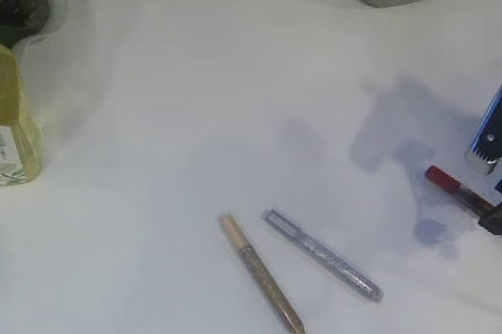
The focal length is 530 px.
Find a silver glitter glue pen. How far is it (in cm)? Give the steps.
Pixel: (335, 263)
Edges: (266, 212), (381, 299)
Apparent size = sqrt((381 - 266)^2 + (299 - 212)^2) = 144 px
Real size: about 13.0 cm
Depth = focal length * real size / apparent size = 530 * 13.0 / 144 = 47.8 cm
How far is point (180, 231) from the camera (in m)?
0.47
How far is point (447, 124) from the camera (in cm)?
53.9
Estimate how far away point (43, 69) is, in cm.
47.5
